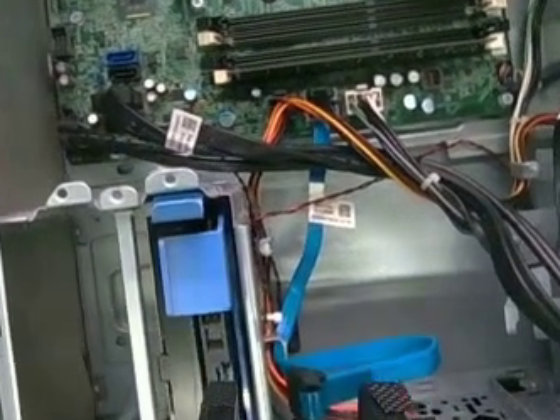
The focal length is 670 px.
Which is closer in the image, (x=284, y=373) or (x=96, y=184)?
(x=284, y=373)

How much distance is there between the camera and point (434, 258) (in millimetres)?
387

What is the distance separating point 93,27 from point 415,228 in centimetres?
21.3

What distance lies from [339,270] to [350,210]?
0.07 meters

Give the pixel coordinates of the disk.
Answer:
[191,257]

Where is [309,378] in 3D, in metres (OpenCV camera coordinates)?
(0.011, 0.063, 0.259)

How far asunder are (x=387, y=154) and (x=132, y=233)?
0.14 meters

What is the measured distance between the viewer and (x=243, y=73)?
0.34 meters

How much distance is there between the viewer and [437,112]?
14.24 inches

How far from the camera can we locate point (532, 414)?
340 mm

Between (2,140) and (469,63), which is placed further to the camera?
(469,63)

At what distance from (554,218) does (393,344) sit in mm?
109

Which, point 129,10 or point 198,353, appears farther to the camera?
point 129,10

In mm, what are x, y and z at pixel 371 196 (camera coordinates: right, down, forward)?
(52, -8, 384)

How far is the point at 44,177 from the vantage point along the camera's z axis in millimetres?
306

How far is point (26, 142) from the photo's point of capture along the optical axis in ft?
0.94

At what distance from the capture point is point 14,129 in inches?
10.70

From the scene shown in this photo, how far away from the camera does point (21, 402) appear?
0.718 ft
